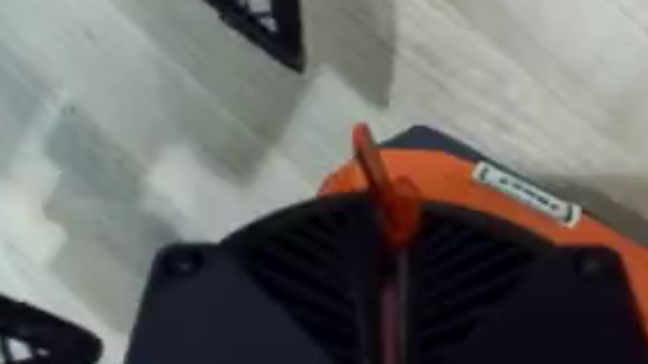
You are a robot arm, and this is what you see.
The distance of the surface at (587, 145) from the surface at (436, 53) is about 6.9 cm.
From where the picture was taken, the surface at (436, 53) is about 33.2 cm away.
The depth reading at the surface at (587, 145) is 31.7 cm.
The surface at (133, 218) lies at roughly 36.0 cm from the camera.
